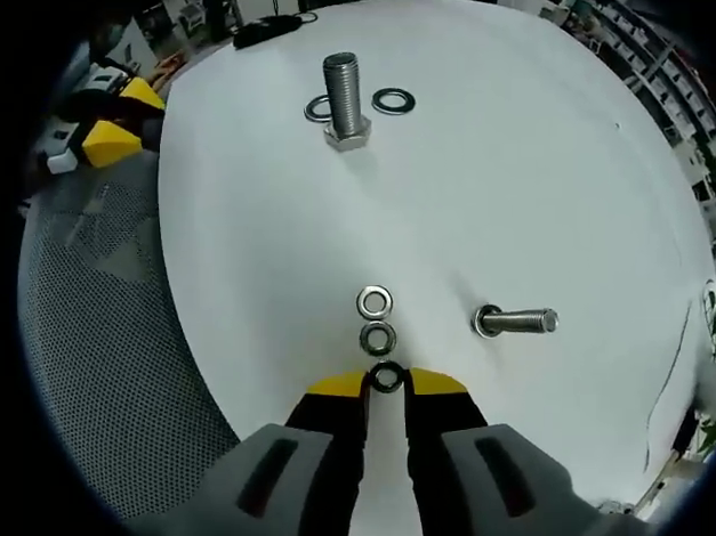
Is the white table near [544, 164] more in the foreground than the large bolt near [344, 98]? Return a boolean. Answer: false
Is the spot at [311, 141] more in the foreground than the small stud near [515, 322]? Return a boolean. Answer: false
Is the spot at [490, 99] more in the foreground than the spot at [577, 259]? Return a boolean. Answer: false
Is the spot at [302, 375] more in the foreground than the spot at [319, 200]? Return a boolean. Answer: true
How far is the white table near [544, 164] to the spot at [311, 141]? Answer: approximately 19.1 cm
What's the camera depth reading for the spot at [485, 310]? Answer: approximately 12.1 cm
Estimate how far from the lens the spot at [565, 379] is. Answer: approximately 10.9 cm
